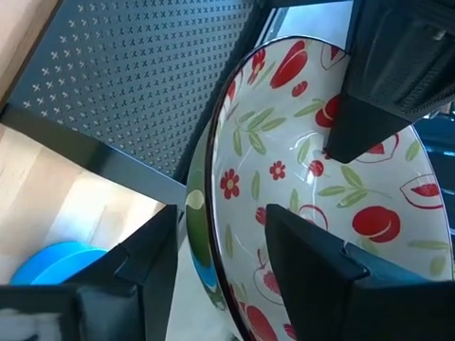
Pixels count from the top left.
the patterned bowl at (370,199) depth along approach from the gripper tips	3.4cm
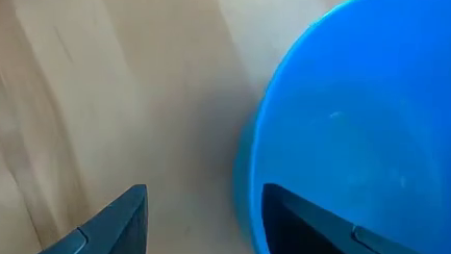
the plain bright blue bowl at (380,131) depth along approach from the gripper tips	4.0cm
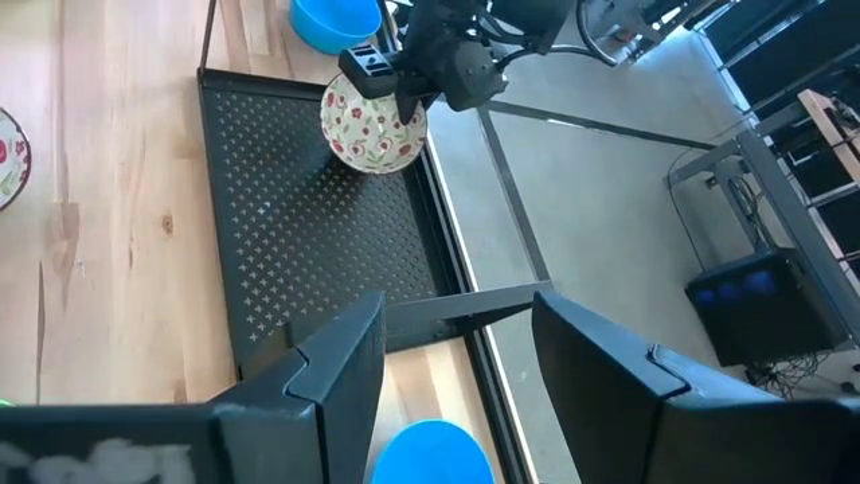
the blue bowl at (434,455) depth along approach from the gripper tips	20.0cm
